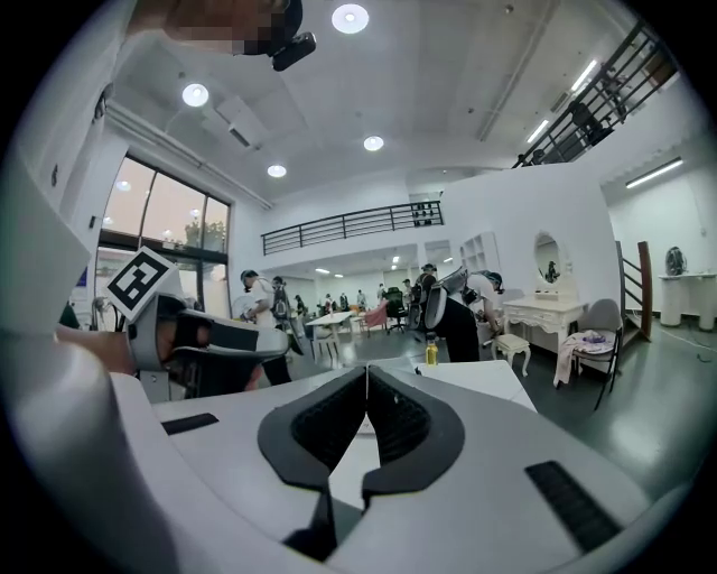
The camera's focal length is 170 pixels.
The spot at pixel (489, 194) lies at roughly 2.276 meters from the camera.
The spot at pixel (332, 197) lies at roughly 5.164 meters from the camera.
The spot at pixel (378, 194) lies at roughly 4.974 meters from the camera.
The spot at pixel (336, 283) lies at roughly 6.992 meters from the camera.
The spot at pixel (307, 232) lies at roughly 5.205 meters from the camera.
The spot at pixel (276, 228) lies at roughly 5.406 meters from the camera.
